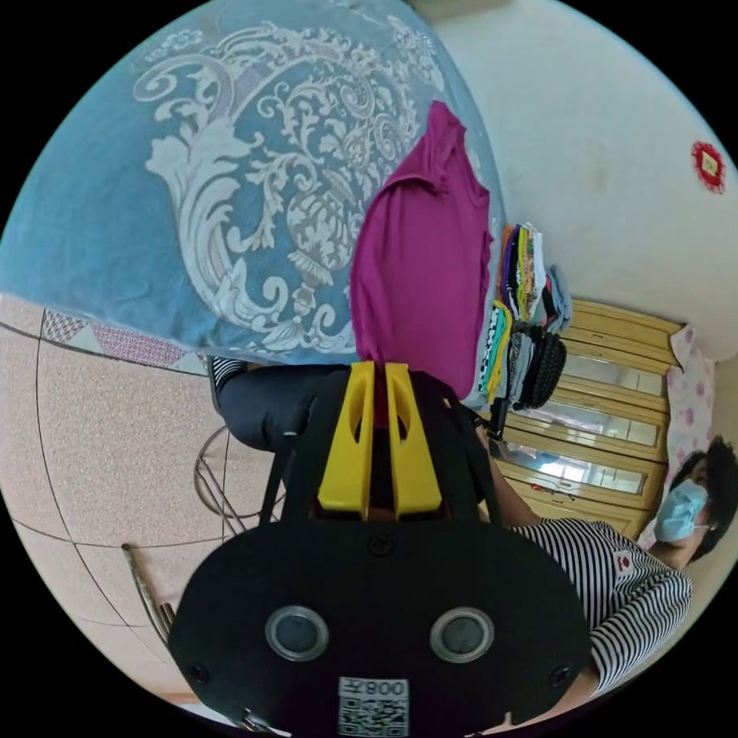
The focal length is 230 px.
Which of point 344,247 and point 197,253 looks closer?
point 197,253

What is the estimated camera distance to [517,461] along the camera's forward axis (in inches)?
106.27

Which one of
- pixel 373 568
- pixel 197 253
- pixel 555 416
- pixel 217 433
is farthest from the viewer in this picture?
pixel 555 416

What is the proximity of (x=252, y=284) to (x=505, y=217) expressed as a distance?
2.27m

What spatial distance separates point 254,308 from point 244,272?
0.176 feet

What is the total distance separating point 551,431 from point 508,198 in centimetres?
285.9

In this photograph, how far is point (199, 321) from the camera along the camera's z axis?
10.27 inches

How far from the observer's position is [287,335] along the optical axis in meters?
0.37

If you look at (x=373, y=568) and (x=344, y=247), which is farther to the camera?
(x=344, y=247)

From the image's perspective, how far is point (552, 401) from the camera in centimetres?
244.9

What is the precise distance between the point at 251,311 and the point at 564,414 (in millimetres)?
3530

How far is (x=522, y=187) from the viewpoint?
1.24 meters

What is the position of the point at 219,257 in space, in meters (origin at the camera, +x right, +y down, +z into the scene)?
(-0.196, -0.144, 0.243)

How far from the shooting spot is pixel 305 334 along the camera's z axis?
0.39m

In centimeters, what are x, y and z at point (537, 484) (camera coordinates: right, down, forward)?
(235.6, 162.5, 243.6)

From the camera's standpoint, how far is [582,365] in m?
2.19

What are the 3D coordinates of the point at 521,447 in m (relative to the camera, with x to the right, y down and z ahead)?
(2.162, 1.115, 2.696)

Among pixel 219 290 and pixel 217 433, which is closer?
pixel 219 290

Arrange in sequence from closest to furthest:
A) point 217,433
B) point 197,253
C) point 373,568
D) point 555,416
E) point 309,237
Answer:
point 373,568 → point 197,253 → point 309,237 → point 217,433 → point 555,416

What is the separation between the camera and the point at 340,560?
1.74 inches

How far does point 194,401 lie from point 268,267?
3.736 feet

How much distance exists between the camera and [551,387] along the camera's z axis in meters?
1.66

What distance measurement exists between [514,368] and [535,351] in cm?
28.4
